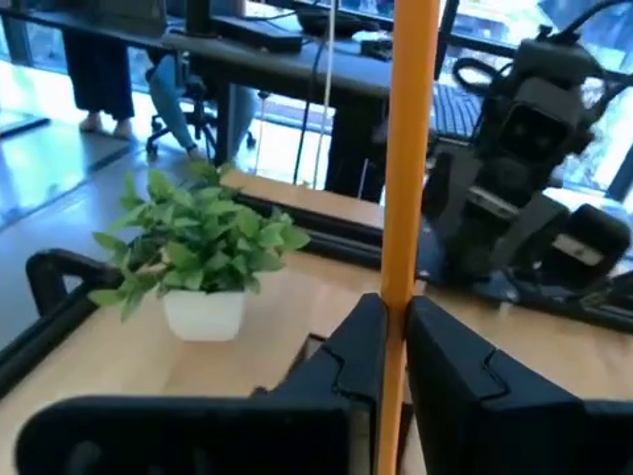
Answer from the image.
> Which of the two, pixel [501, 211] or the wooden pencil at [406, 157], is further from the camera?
pixel [501, 211]
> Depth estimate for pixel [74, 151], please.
2.738 meters
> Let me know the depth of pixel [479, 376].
0.063 meters
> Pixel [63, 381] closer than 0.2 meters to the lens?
no
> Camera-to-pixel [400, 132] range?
0.088 meters
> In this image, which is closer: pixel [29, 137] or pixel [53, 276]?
pixel [53, 276]
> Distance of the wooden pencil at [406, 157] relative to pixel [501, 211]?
0.260 meters
